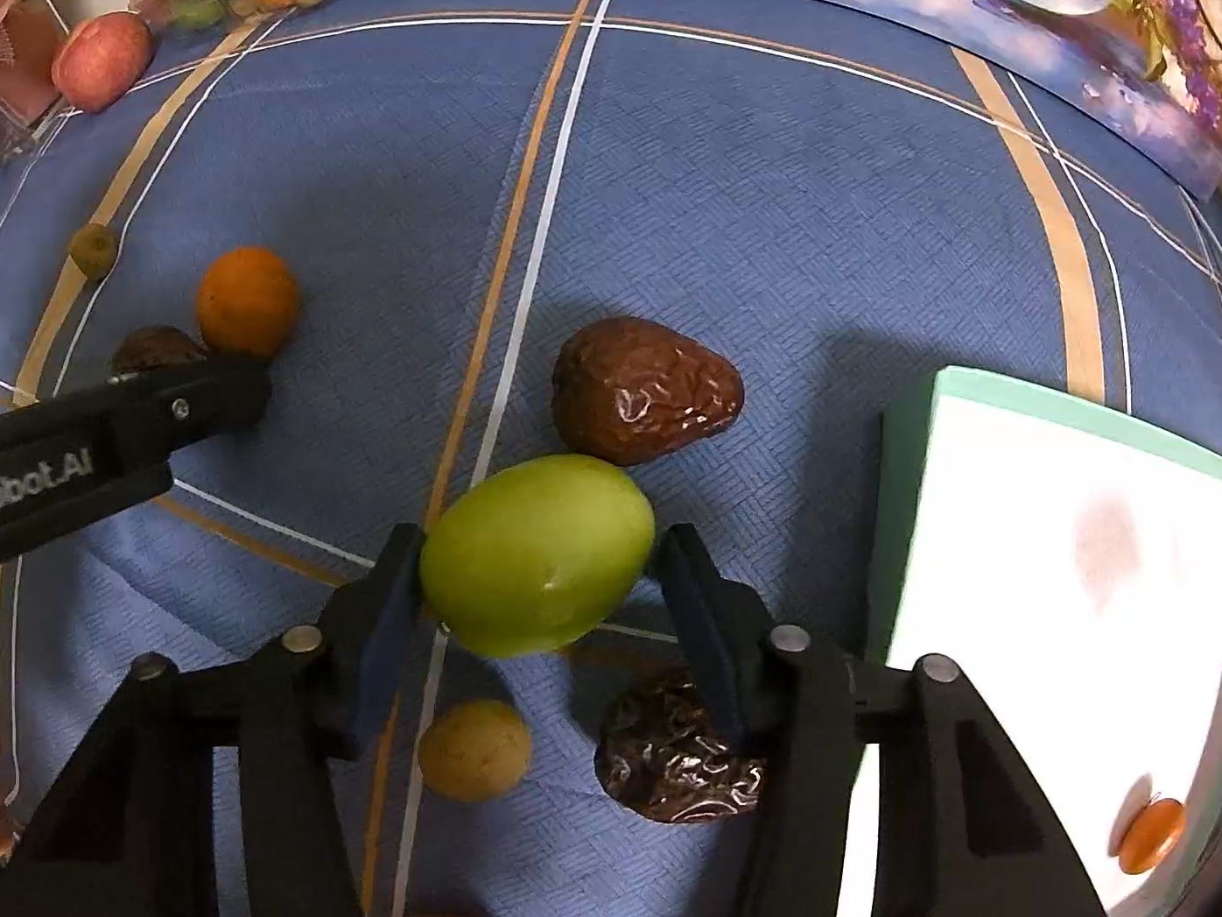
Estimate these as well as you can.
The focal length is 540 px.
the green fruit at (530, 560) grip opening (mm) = 47
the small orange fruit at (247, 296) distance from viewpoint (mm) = 136
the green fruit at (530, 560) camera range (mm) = 94
